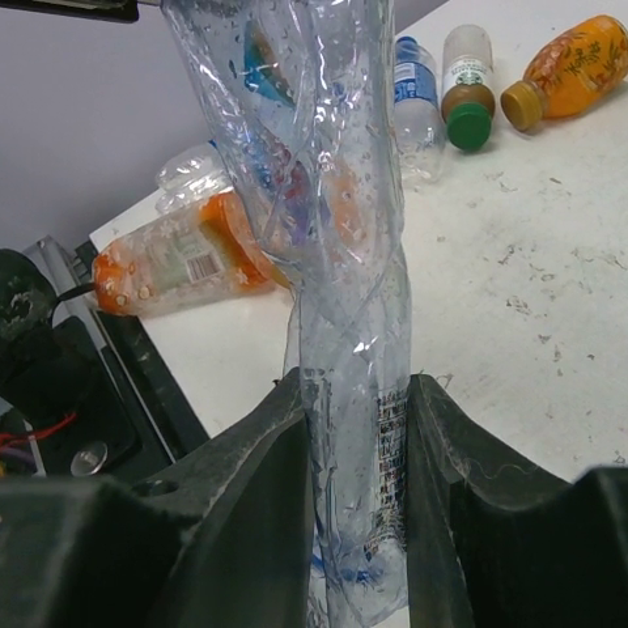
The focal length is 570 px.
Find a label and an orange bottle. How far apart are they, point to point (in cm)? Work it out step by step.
Label: pixel (467, 72), depth ~ 53.8 cm
Orange bottle: pixel (578, 68), depth ~ 50.1 cm
Difference across the image ~ 9.4 cm
Depth difference = 53.8 - 50.1 = 3.7 cm
Total distance = sqrt(difference across the image**2 + depth difference**2) = sqrt(9.4**2 + 3.7**2) = 10.1 cm
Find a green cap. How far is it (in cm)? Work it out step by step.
Pixel: (467, 121)
Edge pixels: (469, 102), (469, 151)
Apparent size = 151 - 102 = 49 px
True size ~ 4.3 cm
Distance = focal length * true size / apparent size = 570 * 4.3 / 49 = 50.0 cm
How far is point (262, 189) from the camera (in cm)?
11.3
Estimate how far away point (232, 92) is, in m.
0.11
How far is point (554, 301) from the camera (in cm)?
39.6
